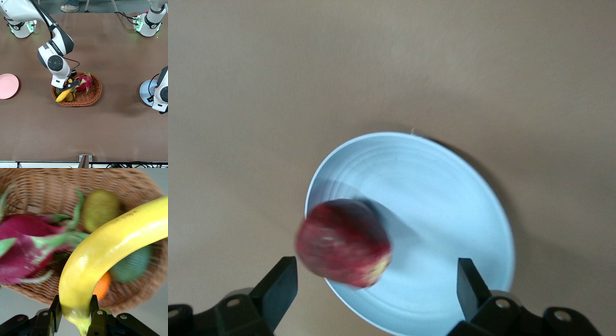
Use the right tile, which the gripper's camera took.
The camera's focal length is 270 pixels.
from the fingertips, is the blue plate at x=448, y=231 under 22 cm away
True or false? true
